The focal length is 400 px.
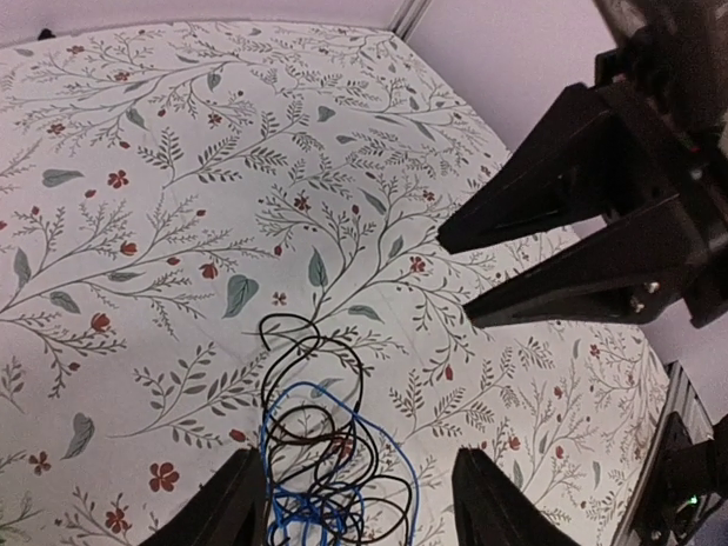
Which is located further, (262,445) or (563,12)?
(563,12)

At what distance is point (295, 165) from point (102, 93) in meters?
0.189

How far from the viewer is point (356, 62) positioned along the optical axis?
47.6cm

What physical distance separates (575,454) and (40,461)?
15.41 inches

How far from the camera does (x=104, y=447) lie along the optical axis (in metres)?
0.164

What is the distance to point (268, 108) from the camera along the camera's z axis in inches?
13.81

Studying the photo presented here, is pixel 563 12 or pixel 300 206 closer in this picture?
pixel 300 206

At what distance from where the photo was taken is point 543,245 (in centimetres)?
44.1

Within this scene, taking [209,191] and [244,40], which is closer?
[209,191]

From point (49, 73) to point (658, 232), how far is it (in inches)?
17.32

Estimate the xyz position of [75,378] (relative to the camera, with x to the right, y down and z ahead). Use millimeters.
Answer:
(-155, 58, 173)

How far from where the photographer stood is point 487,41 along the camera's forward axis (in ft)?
1.792

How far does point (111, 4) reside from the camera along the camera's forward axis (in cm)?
31.8

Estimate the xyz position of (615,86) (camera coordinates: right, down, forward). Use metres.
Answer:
(0.089, -0.065, 0.111)

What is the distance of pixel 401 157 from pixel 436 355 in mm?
212

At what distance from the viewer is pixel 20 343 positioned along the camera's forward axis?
0.541 ft

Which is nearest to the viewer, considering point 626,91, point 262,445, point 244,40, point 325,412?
point 626,91

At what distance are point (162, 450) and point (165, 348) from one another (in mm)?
58

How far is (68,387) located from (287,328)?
138 mm

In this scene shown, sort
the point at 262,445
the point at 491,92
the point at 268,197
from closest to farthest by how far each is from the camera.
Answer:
the point at 262,445 < the point at 268,197 < the point at 491,92

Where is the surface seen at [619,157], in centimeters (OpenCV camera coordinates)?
(9.2, -4.1, 12.1)

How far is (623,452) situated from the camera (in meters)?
0.328

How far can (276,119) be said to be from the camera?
0.348 m
